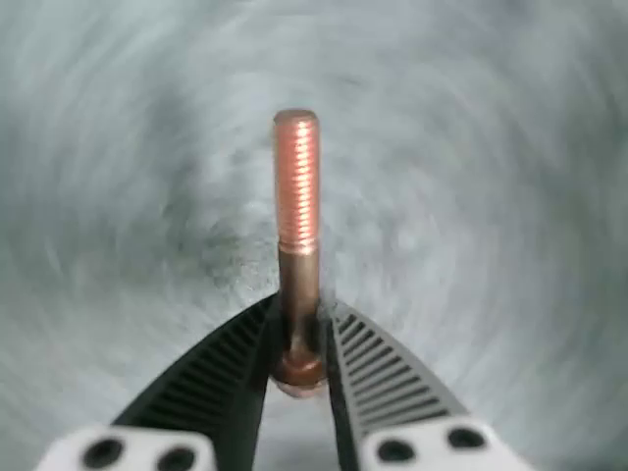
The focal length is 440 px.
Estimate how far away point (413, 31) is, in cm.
13.8
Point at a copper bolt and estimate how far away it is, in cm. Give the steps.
Location: (299, 373)
Endpoints: (279, 253), (318, 253)
Apparent size = 318 - 279 = 39 px
Actual size ≈ 1.0 cm
Distance = focal length · actual size / apparent size = 440 · 1.0 / 39 = 11.3 cm
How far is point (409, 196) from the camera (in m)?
0.157
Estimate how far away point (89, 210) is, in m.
0.162
